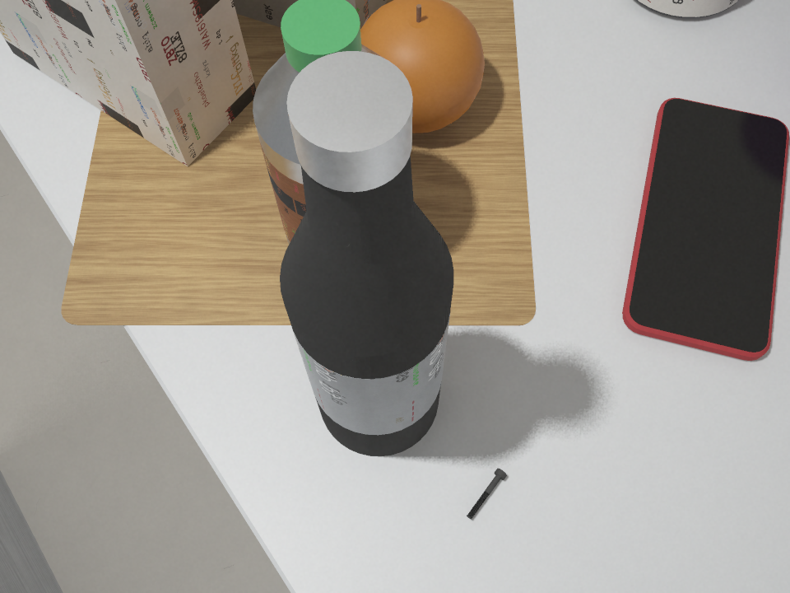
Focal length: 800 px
* **camera-nearest of the spot at (x=287, y=301) and the phone near (x=709, y=230):** The spot at (x=287, y=301)
* **3D dist the bottle near (x=364, y=258) to the spot at (x=318, y=211):** 0.022 m
* **farther of the bottle near (x=364, y=258) and the spot at (x=681, y=236):** The spot at (x=681, y=236)
* **depth at the spot at (x=34, y=496):** 1.031 m
* **line length the phone near (x=709, y=230) to the bolt near (x=487, y=492):** 0.187 m
